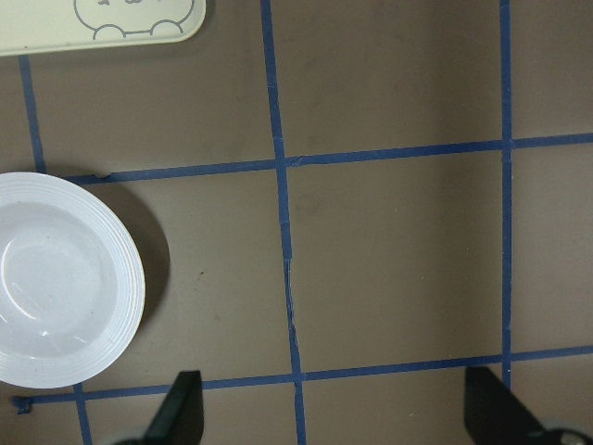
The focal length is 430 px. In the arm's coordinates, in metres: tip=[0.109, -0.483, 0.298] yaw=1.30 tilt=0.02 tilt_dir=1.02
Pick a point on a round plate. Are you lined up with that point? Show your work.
Round plate: at (72, 273)
Where the gripper would land: (305, 249)
Error right in the picture ≈ -0.247 m
Error up in the picture ≈ -0.022 m
Picture right, in the arm's axes = (cos(yaw), sin(yaw)) = (cos(1.30), sin(1.30)) = (0.267, 0.964)
Picture up, in the arm's axes = (-sin(yaw), cos(yaw)) = (-0.964, 0.267)
Move = error right * picture right + error up * picture up = -0.247 * (0.267, 0.964) + (-0.022) * (-0.964, 0.267) = (-0.045, -0.244) m
Target = tip + move = (0.109, -0.483) + (-0.045, -0.244) = (0.064, -0.727) m
Distance to move = sqrt((-0.045)^2 + (-0.244)^2) = 0.248 m
Lined up (within 0.02 m)? 0.248 >= 0.02, so no
